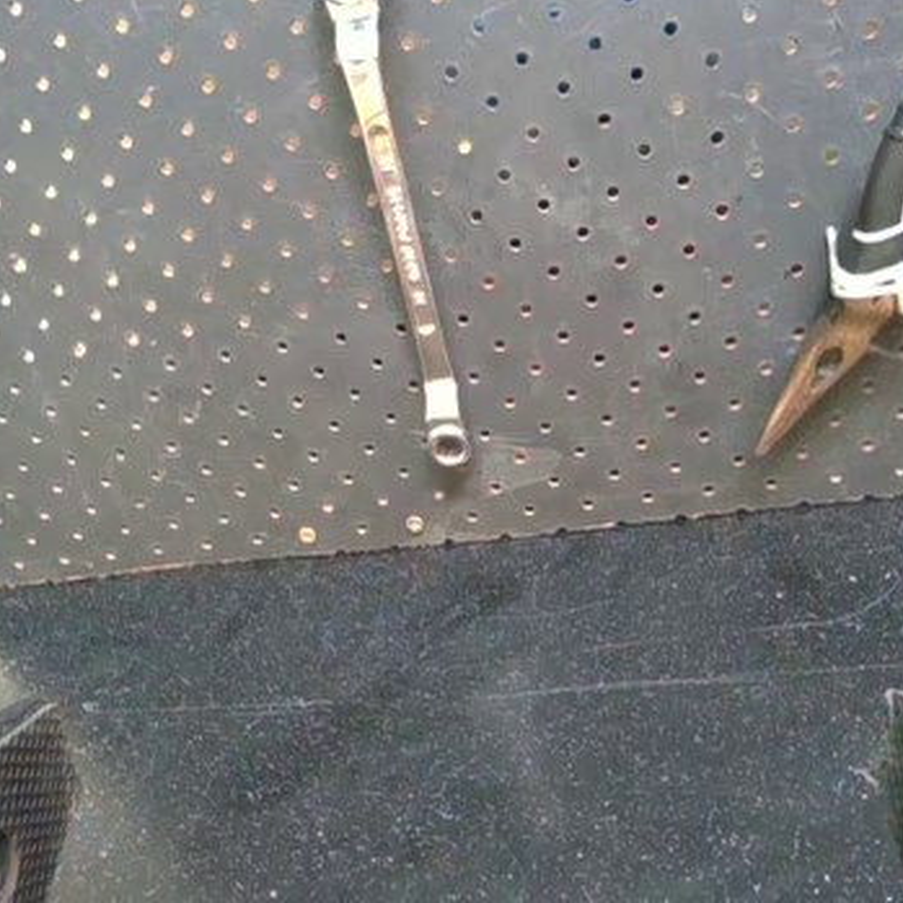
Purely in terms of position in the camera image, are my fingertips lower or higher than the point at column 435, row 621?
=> lower
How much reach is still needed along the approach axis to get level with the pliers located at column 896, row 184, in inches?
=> 8.6 in
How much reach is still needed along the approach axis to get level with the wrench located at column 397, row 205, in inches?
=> 9.6 in
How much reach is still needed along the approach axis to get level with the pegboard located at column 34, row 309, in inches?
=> 10.3 in
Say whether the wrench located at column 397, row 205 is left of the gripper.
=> yes
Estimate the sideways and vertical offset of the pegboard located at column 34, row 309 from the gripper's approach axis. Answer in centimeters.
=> left by 19.8 cm / down by 3.6 cm
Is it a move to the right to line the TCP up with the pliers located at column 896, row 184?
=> yes
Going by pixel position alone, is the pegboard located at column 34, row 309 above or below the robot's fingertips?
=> above
